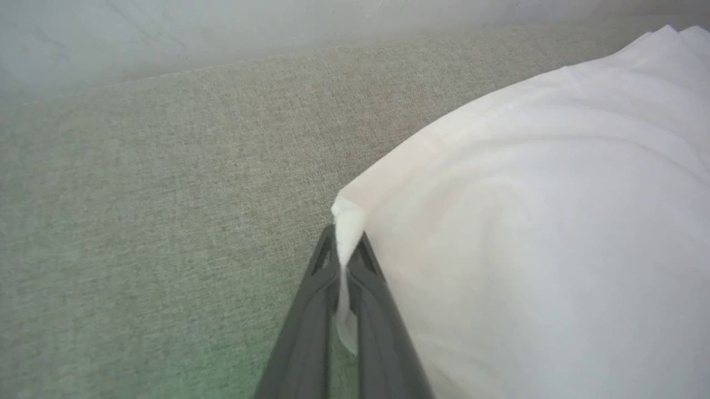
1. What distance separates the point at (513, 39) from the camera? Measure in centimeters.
19.0 cm or so.
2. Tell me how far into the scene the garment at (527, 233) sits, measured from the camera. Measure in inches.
Roughly 4.7 in from the viewpoint.
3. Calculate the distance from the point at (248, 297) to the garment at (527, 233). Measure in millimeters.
Estimated: 122 mm.
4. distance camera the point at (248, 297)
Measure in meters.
The point at (248, 297) sits about 0.107 m away.
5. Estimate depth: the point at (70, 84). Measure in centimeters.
I'd say 24.3 cm.
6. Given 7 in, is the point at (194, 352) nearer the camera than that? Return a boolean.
true
